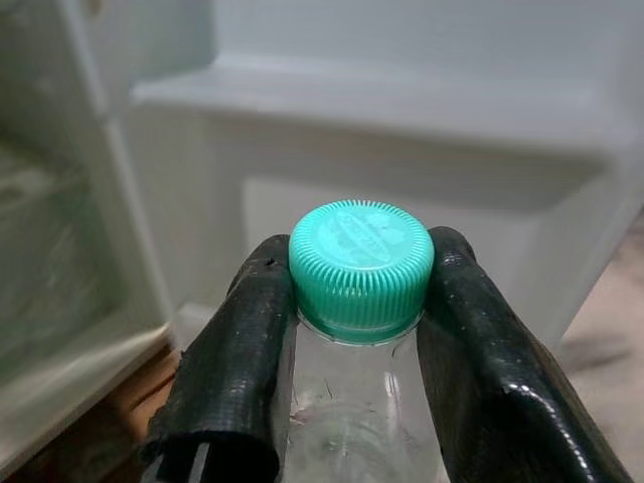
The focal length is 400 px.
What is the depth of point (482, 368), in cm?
6.0
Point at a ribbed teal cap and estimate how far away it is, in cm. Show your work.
Position in the image: (360, 256)
Endpoints: (291, 272), (429, 272)
Size in the image = 429 - 291 = 138 px
Real size ~ 2.8 cm
Distance from the camera = focal length * real size / size in the image = 400 * 2.8 / 138 = 8.1 cm
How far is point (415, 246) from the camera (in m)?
0.083
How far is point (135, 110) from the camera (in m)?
0.301
